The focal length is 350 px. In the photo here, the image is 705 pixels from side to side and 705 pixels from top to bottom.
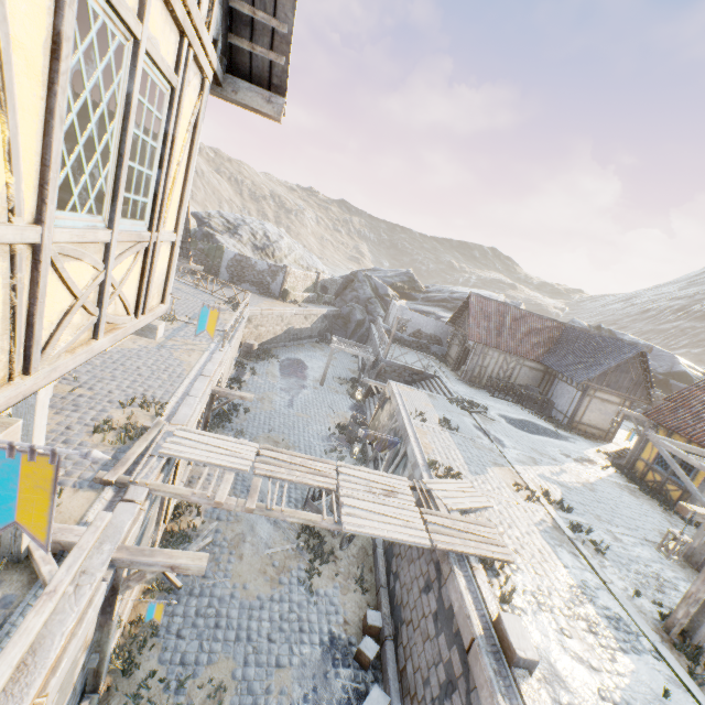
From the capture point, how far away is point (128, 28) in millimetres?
2365

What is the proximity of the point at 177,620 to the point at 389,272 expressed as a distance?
1728 inches

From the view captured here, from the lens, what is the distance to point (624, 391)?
818 inches

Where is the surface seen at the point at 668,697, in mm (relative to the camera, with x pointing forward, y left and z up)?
(6270, -5613, -6142)

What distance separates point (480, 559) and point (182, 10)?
10.3m

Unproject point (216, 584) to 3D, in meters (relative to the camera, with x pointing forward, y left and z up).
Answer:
(9.07, 3.50, -5.97)

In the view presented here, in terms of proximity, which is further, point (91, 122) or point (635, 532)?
point (635, 532)

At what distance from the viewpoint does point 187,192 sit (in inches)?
175

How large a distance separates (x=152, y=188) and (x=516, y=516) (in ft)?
38.1

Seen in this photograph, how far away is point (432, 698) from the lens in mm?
6762

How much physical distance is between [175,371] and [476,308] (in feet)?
67.0

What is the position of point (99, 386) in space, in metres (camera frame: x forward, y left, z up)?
(9.98, 7.16, -0.95)

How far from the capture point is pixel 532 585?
7.87 m

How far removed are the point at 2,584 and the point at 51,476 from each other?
5397mm

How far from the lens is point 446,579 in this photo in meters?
7.64

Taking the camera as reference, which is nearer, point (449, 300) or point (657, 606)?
point (657, 606)

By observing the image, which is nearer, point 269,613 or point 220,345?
point 269,613

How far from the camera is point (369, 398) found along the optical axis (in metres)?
24.4

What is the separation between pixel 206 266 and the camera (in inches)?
1241

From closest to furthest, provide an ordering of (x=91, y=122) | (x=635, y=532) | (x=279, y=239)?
(x=91, y=122), (x=635, y=532), (x=279, y=239)

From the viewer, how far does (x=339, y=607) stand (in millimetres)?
9531

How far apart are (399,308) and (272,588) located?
24330 millimetres

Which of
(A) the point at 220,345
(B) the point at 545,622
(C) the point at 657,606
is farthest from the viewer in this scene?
(A) the point at 220,345
